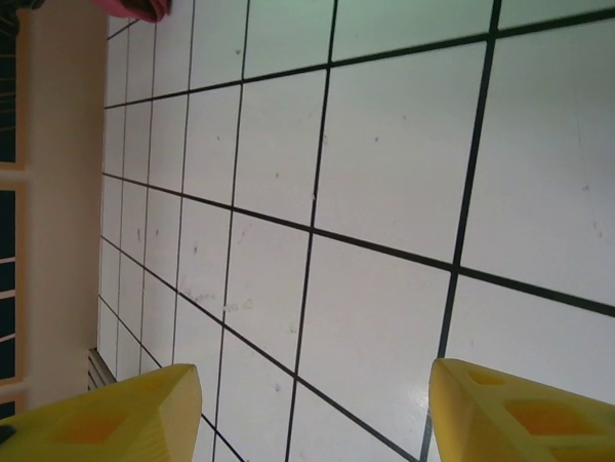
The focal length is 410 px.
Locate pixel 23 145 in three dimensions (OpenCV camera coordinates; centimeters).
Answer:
(-43.1, -13.0, 60.5)

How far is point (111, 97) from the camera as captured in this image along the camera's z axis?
592 millimetres

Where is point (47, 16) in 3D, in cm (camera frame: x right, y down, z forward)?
(-38.7, -31.8, 59.5)

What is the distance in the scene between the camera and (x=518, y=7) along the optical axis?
161mm

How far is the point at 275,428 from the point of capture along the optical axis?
29.0 centimetres

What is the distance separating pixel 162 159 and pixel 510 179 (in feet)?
1.233

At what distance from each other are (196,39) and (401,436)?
365 millimetres

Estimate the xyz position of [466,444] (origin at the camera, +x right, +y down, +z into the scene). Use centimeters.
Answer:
(2.9, 3.9, 7.3)

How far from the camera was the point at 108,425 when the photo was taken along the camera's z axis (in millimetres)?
72

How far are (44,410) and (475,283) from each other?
6.28 inches

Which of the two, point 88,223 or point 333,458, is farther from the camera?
point 88,223

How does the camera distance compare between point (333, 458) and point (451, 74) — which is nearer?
point (451, 74)

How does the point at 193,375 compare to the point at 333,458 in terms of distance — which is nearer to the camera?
the point at 193,375

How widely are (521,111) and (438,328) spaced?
0.100 meters

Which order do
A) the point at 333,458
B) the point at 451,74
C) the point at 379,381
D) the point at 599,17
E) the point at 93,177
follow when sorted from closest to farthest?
the point at 599,17 < the point at 451,74 < the point at 379,381 < the point at 333,458 < the point at 93,177

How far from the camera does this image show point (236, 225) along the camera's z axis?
1.073 feet

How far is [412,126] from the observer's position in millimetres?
199

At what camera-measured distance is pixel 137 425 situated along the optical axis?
0.210ft

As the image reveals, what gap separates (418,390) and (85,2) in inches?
28.37

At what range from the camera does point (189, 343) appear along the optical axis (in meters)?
0.399

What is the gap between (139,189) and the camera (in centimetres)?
50.3

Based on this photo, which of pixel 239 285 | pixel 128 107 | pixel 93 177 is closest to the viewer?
pixel 239 285

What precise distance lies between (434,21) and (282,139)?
0.404 feet
